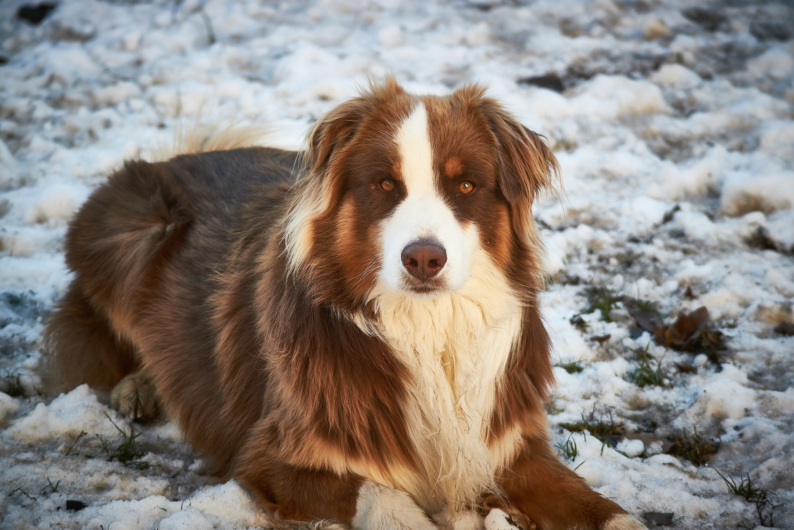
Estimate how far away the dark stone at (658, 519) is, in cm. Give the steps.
Edges: (643, 516), (672, 518)
True size ≈ 12.6 cm
Apparent size = √((672 − 643)² + (518 − 516)²) = 29 px
Focal length ≈ 660 px
Depth = focal length × true size ÷ apparent size = 660 × 12.6 ÷ 29 = 286.8 cm
